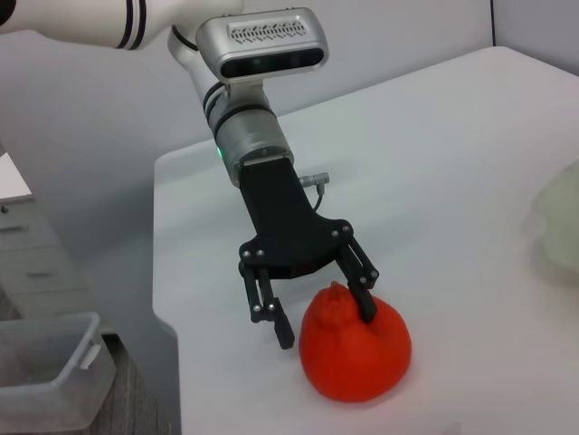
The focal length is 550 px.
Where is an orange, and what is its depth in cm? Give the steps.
Location: (355, 348)
Opposite edges: (301, 328), (407, 368)
Size in pixels = √((407 - 301)² + (368 - 328)²) = 113 px
Real size ≈ 8.0 cm
Depth = focal length × real size / size in pixels = 550 × 8.0 / 113 = 38.9 cm
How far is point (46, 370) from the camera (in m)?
1.719
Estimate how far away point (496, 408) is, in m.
0.368
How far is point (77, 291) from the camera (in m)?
1.659
